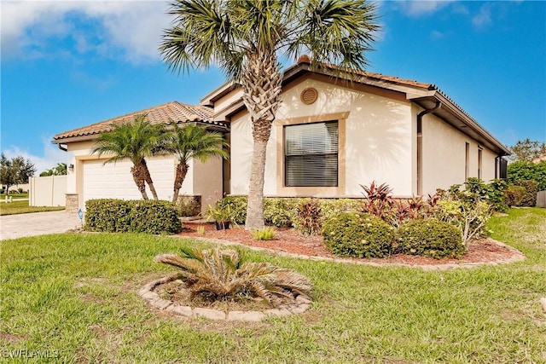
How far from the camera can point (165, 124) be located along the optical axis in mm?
12617

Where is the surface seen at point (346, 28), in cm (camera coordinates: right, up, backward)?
(189, 393, -896)

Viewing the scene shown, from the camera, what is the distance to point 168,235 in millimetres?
9719

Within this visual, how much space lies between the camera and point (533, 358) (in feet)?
10.3

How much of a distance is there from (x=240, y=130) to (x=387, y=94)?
5.47 m

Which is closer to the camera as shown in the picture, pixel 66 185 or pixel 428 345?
pixel 428 345

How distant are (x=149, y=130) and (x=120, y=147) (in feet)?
3.43

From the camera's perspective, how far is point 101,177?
1694 centimetres

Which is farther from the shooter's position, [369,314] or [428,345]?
[369,314]

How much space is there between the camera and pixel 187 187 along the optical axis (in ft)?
46.4

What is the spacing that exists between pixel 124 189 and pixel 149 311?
13.1 metres

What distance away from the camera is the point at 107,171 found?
16.7m

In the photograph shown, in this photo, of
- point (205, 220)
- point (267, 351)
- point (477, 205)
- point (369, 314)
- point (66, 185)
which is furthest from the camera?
point (66, 185)

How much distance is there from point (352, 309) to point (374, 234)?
3.23m

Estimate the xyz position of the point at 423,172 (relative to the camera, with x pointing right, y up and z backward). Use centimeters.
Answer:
(475, 30, -1104)

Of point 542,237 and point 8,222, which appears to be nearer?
point 542,237

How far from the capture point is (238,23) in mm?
9203

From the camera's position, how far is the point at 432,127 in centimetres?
1194

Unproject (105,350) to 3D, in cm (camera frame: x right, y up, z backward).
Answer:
(-156, -157, -325)

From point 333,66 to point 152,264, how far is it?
8.01 meters

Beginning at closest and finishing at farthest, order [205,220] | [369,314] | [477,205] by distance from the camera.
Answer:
[369,314] → [477,205] → [205,220]

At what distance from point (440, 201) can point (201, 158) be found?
7303mm

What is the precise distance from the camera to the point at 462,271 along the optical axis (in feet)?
19.9
